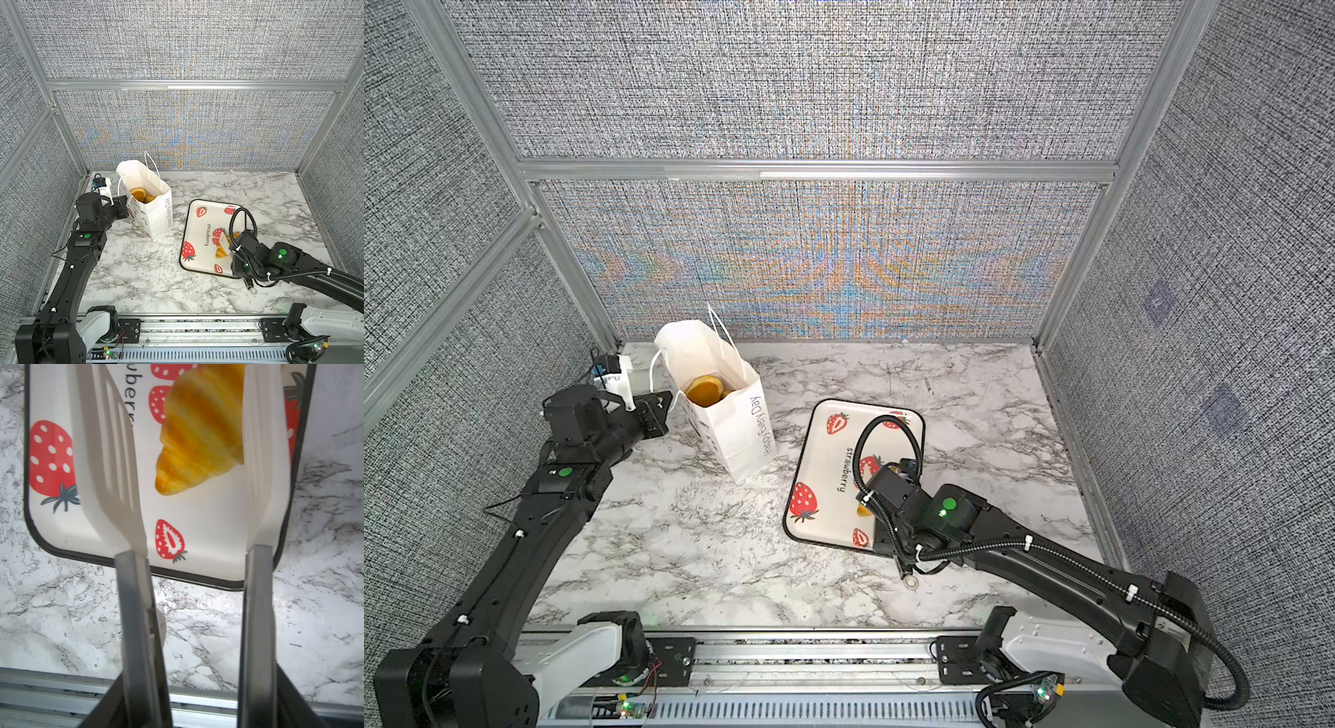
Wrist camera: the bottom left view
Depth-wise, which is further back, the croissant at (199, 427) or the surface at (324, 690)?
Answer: The surface at (324, 690).
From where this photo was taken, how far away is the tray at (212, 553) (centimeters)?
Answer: 20.0cm.
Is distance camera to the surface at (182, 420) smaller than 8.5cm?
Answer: No.
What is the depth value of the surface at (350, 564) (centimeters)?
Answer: 17.0cm.
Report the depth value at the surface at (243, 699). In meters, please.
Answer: 0.061m.
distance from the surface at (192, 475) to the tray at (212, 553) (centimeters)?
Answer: 7.4cm.
